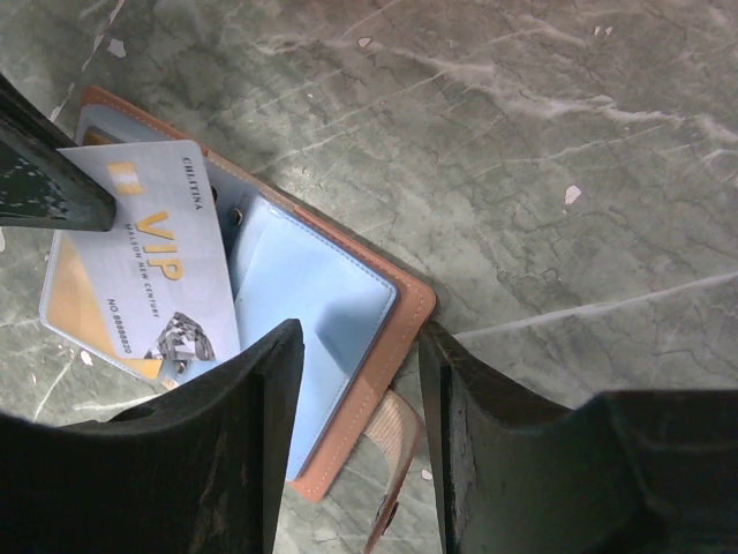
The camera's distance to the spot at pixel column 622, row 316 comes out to 5 inches.
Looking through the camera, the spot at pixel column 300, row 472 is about 7 inches away.
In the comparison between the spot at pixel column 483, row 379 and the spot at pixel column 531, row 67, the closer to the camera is the spot at pixel column 483, row 379.
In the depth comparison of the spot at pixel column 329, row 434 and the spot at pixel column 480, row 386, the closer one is the spot at pixel column 480, row 386.
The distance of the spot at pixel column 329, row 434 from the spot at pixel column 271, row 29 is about 6 inches.
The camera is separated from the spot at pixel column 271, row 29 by 6 inches.
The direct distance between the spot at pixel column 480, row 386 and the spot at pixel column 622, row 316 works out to 3 inches.
